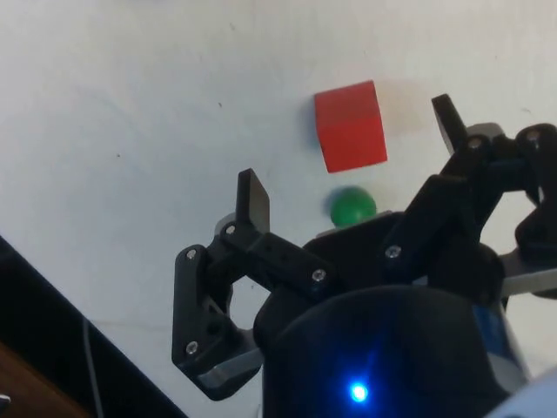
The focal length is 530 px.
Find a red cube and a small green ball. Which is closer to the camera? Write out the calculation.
Red cube: at (352, 127), depth ≈ 40.2 cm
Small green ball: at (353, 206), depth ≈ 48.7 cm
Compare the depths: 40.2 < 48.7
Closer: red cube
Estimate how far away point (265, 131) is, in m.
0.466
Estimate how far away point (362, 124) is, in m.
0.400
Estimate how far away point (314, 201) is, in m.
0.524
